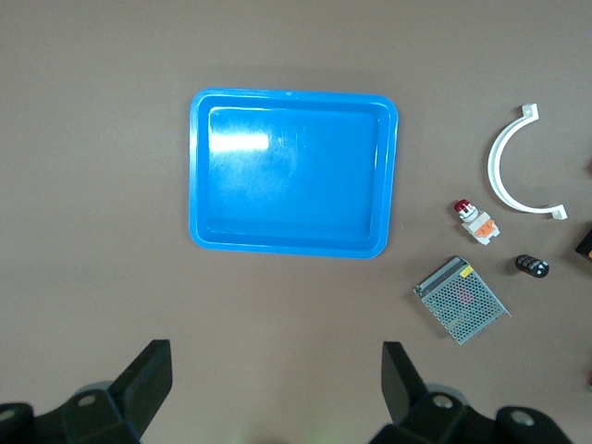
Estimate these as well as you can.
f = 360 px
Measured point to point, the capacitor near [535, 267] and the perforated metal box near [455, 293] are 13.2 cm apart.
The breadth of the perforated metal box is about 12.2 cm.
